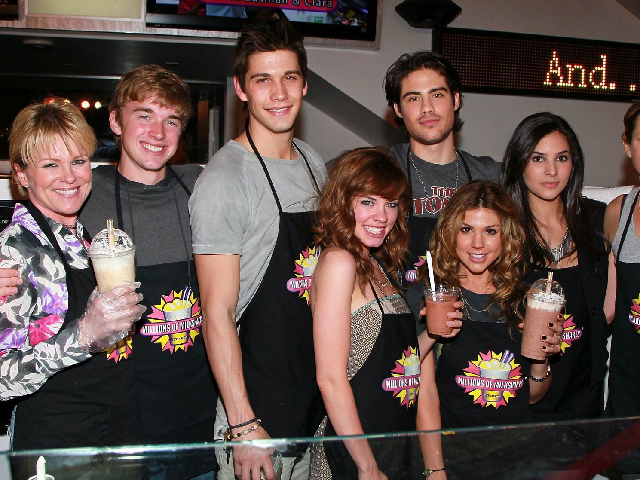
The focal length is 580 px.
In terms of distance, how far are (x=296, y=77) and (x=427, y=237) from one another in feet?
2.44

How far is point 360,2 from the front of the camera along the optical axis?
403 cm

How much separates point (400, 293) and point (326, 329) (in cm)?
35

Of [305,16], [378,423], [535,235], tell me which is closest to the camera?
[378,423]

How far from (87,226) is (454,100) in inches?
58.9

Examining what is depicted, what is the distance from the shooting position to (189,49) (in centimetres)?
420

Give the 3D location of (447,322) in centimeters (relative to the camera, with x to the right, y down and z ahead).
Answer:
(39, 25, 177)

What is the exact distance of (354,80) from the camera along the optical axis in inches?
169

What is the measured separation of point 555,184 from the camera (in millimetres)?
2143

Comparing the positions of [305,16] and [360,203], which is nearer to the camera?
[360,203]

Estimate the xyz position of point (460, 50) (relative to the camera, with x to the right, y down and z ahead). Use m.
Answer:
(1.01, -1.35, 4.12)

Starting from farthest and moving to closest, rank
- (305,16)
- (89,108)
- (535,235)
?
1. (89,108)
2. (305,16)
3. (535,235)

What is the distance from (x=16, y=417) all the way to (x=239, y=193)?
879 millimetres

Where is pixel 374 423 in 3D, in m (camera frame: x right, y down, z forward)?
(0.16, 0.53, 1.68)

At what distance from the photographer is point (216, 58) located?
14.5 feet

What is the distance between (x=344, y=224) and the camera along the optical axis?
1767 mm

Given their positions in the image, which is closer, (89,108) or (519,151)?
(519,151)

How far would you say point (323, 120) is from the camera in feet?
17.5

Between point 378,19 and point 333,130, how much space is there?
1.40 metres

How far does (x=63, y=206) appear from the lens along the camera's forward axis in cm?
167

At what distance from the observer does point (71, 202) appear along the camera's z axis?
1.68 m

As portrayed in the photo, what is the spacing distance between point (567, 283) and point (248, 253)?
1.16 metres
